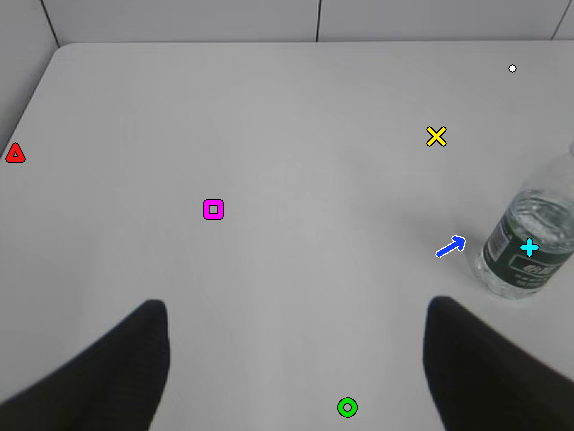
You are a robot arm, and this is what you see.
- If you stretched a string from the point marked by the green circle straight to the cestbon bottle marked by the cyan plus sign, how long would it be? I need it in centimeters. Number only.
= 19
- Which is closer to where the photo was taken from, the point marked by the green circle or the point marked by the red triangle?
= point marked by the green circle
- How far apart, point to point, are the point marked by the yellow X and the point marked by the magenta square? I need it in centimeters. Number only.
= 29
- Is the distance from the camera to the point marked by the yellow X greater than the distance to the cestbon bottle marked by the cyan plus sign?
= yep
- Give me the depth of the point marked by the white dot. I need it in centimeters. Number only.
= 66
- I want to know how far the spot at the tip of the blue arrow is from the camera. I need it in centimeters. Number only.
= 45
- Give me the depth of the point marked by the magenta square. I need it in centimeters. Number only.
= 48
